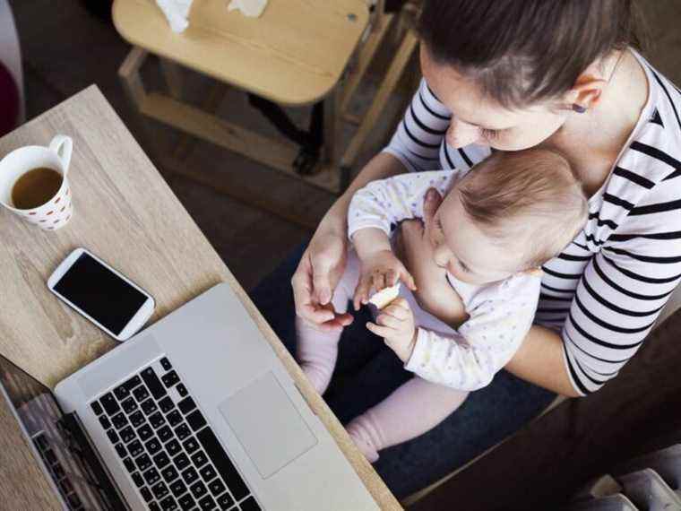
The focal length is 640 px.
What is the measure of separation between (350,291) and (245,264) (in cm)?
76

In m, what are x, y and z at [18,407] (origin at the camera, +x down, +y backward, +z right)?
(0.19, -0.79, -0.40)

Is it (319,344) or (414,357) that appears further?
(319,344)

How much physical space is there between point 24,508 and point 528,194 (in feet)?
2.28

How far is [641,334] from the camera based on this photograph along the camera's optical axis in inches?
36.3

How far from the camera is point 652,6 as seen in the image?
2.05 metres

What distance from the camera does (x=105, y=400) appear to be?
2.83ft

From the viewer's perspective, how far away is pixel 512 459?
163 centimetres

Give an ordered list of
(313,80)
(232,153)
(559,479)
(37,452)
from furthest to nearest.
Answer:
(232,153) → (559,479) → (313,80) → (37,452)

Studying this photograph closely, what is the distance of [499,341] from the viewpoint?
95 centimetres

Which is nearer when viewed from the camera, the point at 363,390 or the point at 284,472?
the point at 284,472

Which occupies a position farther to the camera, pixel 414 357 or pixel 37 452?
pixel 414 357

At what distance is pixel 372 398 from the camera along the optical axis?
3.72ft

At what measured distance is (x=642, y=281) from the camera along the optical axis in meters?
0.86

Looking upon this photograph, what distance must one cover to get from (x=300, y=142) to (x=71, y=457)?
116cm

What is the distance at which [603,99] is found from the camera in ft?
2.80

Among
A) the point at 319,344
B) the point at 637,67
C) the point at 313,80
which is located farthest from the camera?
the point at 313,80

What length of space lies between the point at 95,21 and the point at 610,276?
1844 mm

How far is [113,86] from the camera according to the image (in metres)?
1.99

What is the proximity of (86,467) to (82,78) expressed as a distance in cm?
153

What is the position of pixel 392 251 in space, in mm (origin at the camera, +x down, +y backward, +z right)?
(-6, -1014, 82)

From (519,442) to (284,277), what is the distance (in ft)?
2.78

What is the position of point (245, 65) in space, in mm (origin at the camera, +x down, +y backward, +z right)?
(-395, -1324, -197)
